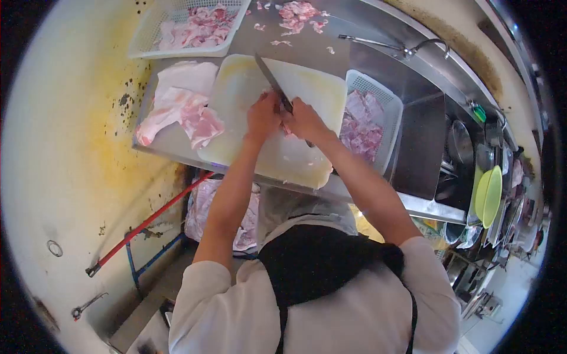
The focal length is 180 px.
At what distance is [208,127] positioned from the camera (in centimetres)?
48.4

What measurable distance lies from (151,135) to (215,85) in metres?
0.28

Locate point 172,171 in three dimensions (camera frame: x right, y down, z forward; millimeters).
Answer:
(-665, -3, 1013)

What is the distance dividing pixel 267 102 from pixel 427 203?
0.71 meters

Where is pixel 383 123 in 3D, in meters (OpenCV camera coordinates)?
(0.538, -0.243, 0.788)

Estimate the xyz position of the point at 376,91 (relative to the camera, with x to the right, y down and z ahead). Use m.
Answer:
(0.501, -0.402, 0.751)

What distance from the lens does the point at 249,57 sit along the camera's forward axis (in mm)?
472

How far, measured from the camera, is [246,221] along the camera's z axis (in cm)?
120.1

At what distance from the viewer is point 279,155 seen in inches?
19.46

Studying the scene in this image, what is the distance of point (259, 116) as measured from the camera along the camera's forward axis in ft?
1.37

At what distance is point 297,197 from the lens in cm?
58.6

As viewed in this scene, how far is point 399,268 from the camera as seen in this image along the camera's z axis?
0.625 feet

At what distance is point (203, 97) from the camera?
49.3 centimetres

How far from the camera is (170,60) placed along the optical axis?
1.585 ft

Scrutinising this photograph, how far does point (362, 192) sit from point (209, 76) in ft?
1.75
